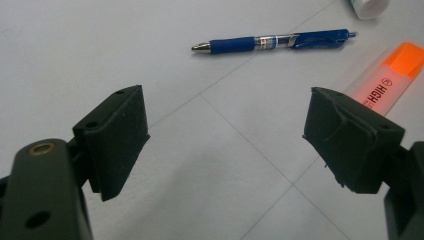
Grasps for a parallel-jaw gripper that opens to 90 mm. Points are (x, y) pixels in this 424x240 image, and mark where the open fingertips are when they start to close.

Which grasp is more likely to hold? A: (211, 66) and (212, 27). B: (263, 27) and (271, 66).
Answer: B

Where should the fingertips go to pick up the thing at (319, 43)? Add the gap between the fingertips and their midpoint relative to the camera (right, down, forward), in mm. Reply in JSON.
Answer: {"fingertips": [[264, 33], [276, 56]], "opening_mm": 30, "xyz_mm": [52, -67, 194]}

